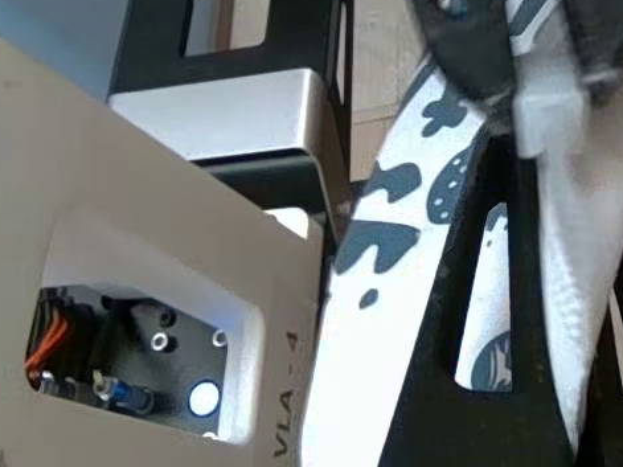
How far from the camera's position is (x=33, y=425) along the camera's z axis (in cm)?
28.4

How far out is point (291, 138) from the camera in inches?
19.42

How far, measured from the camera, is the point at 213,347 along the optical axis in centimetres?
49.5

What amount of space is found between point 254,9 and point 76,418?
334mm

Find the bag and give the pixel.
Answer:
(361,306)

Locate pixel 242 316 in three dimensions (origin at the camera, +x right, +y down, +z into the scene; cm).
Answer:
(-3.0, 3.9, 42.4)

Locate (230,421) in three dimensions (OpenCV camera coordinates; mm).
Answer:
(-34, 86, 417)

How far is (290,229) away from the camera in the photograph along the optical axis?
0.477 m

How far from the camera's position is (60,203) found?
0.980ft

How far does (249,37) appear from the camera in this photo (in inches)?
21.82

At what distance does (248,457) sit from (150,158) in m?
0.144

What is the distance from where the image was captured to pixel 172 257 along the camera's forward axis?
358 mm

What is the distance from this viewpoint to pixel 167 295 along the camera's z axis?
40.1 cm
